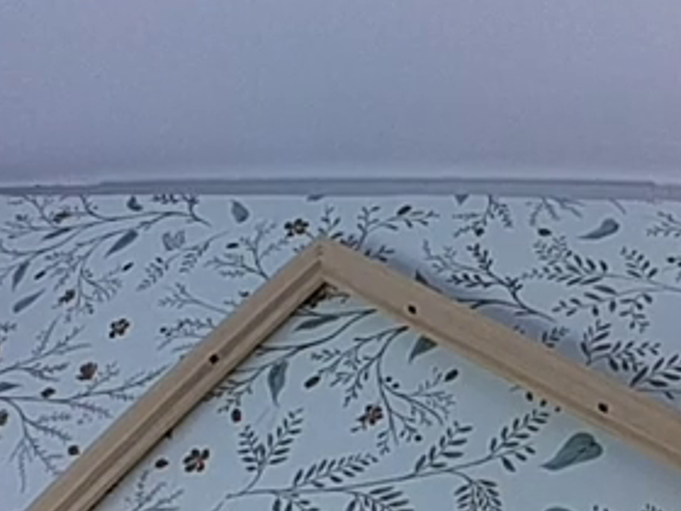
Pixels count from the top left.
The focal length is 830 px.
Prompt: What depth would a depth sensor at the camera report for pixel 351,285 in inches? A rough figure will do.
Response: It's 20 inches away.

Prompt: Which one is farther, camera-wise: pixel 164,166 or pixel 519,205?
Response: I think pixel 164,166.

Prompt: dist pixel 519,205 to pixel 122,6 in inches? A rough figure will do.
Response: Roughly 13 inches in a straight line.

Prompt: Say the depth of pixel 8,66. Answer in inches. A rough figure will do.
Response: I'd say 26 inches.

